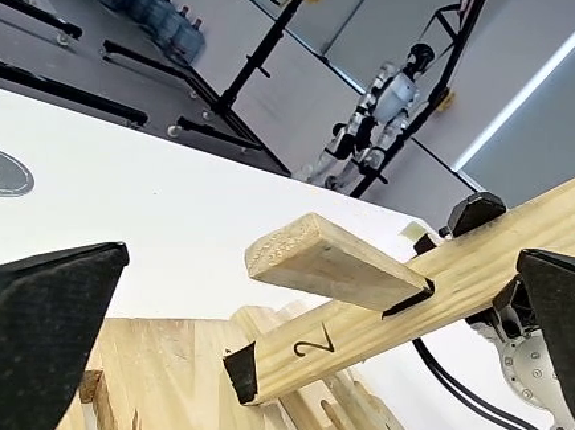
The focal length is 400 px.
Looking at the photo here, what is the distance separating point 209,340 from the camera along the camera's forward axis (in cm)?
27.7

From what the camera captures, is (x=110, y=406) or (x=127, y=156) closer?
(x=110, y=406)

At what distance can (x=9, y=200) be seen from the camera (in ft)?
1.020

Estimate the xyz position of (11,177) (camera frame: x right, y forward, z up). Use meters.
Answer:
(-0.206, 0.331, 0.028)

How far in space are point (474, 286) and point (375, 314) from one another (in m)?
0.055

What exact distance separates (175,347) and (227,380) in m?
0.038

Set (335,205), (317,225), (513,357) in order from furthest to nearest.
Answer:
1. (335,205)
2. (513,357)
3. (317,225)

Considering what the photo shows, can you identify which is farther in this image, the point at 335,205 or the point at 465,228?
the point at 335,205

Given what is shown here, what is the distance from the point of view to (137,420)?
20.5cm

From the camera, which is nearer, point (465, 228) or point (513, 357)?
point (465, 228)

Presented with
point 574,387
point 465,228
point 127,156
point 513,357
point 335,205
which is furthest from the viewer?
point 335,205

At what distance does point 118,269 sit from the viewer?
0.311ft

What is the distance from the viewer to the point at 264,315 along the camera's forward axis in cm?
34.2

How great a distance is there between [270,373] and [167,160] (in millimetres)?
345

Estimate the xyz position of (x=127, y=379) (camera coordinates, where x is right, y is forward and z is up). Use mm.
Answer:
(-82, 220, -86)

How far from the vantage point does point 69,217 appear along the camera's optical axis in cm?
33.3

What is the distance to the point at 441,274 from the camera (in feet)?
0.664

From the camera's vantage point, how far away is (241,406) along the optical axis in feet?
0.813

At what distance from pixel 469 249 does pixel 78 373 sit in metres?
0.178

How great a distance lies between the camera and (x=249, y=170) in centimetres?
67.7

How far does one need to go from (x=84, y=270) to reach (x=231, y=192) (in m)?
0.478

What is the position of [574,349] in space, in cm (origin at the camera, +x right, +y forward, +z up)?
(5.3, 6.9, -2.5)

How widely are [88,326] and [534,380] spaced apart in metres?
0.284
